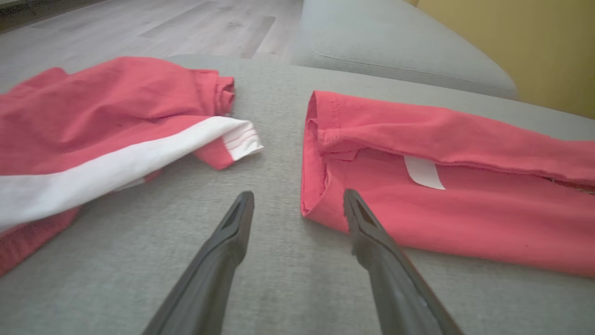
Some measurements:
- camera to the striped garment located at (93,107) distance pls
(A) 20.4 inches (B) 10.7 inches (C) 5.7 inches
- (C)
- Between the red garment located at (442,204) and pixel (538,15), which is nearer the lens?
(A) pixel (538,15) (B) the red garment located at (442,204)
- (B)
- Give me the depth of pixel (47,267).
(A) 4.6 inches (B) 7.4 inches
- (A)
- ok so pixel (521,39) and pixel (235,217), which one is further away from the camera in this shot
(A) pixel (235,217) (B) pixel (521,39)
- (B)
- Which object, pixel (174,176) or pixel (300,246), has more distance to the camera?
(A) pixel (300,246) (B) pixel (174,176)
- (B)
